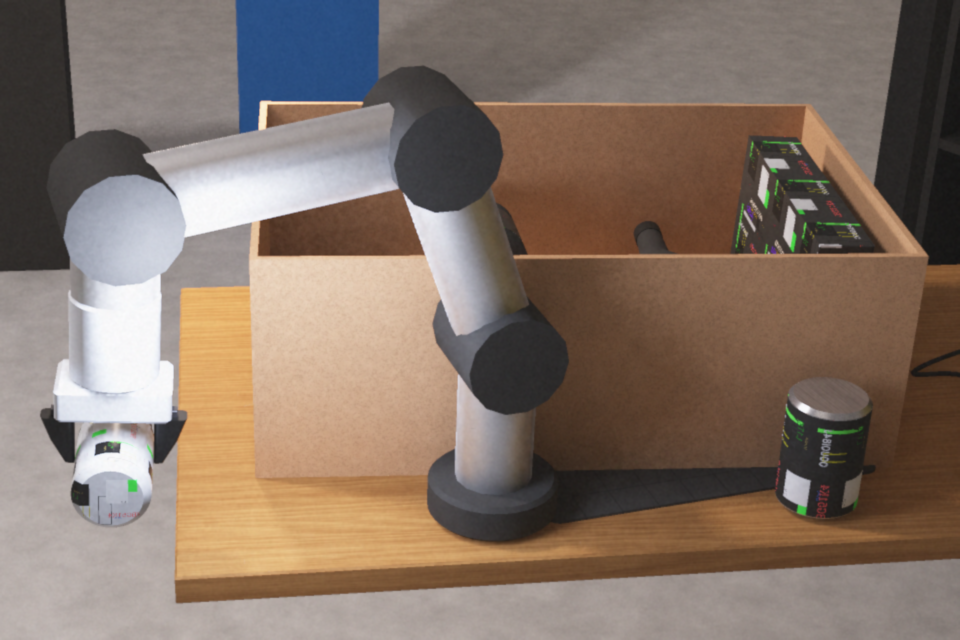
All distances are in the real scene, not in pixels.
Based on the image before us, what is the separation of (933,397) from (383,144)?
729mm

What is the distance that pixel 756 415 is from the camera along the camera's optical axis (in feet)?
5.148

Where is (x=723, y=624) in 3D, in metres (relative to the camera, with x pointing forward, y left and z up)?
(2.535, -0.364, -0.456)

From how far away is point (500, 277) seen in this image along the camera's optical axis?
1.376 m

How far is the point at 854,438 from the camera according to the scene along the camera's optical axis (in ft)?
4.857

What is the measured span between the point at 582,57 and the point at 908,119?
1.939 metres

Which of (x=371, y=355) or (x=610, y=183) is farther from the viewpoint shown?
(x=610, y=183)

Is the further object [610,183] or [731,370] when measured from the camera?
[610,183]

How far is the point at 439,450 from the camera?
5.102 ft

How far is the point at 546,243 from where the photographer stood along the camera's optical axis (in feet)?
6.250

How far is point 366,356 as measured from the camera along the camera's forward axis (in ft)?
4.935

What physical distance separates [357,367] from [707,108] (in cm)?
56.4

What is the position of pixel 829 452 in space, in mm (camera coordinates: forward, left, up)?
(1482, -306, -116)

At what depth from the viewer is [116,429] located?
53.16 inches

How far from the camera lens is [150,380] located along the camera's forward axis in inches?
51.73

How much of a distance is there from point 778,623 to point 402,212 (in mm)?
1031

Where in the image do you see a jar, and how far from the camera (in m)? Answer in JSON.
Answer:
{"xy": [113, 472], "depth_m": 1.306}

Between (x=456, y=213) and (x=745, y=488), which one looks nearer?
(x=456, y=213)
